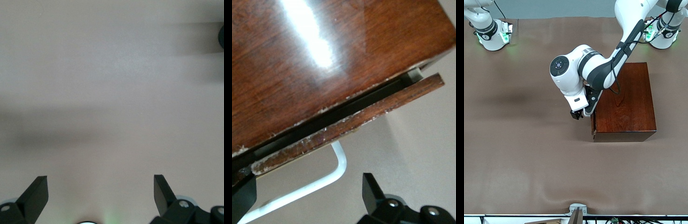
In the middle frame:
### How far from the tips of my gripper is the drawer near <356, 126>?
82 mm away.

